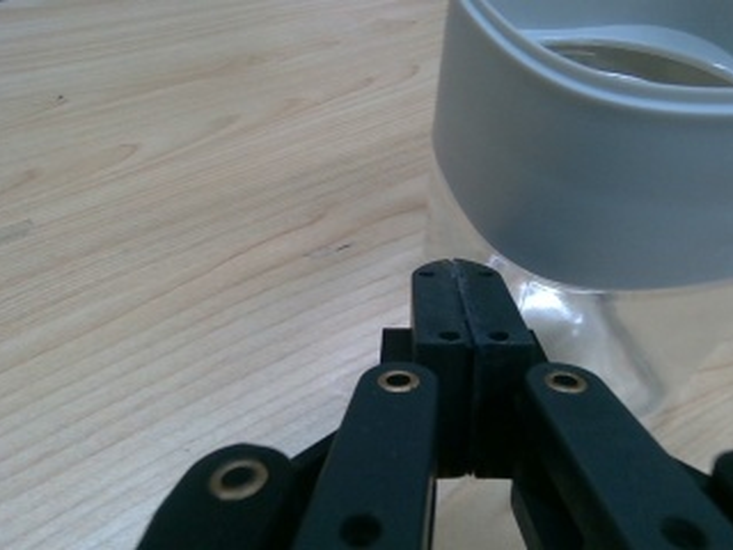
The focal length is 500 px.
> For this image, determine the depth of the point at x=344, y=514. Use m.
Close to 0.051 m.
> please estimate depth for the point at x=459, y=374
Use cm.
The camera is 8.2 cm from the point at x=459, y=374.
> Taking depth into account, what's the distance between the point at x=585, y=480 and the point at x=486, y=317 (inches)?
The distance is about 1.5 in.
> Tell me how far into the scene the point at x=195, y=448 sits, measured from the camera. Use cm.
About 17.8 cm from the camera.
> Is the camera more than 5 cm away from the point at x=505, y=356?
yep
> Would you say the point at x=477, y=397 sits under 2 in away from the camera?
nope
